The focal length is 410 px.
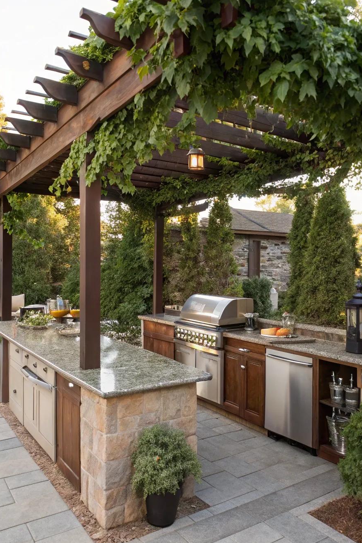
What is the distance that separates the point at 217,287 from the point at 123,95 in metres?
5.72

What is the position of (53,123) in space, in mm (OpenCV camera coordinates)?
(-1118, -1300, 3610)

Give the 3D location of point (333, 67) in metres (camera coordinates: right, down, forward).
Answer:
(0.61, -0.81, 1.65)

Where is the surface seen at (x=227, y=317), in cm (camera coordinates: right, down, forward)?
(53, 52, 469)

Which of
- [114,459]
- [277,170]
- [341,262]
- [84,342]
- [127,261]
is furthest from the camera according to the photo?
[127,261]

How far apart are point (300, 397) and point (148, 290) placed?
4.63 m

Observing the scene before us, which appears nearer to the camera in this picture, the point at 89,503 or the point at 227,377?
the point at 89,503

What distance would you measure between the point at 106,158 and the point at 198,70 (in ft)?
3.75

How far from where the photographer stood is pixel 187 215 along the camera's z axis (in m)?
7.25

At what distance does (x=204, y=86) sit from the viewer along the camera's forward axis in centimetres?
182

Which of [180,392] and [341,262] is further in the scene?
[341,262]

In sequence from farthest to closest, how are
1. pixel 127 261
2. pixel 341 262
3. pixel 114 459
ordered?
1. pixel 127 261
2. pixel 341 262
3. pixel 114 459

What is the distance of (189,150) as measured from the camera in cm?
430

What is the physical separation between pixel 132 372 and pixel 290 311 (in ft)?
16.2

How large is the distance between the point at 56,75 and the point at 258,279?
21.8ft

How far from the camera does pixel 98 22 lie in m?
2.03

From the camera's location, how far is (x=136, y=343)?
7780mm

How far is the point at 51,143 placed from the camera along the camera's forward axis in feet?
12.3

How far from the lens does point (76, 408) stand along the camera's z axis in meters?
2.85

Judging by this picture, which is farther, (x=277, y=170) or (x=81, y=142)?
(x=277, y=170)

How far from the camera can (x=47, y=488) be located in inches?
118

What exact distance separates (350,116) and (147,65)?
3.16 ft

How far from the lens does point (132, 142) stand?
102 inches
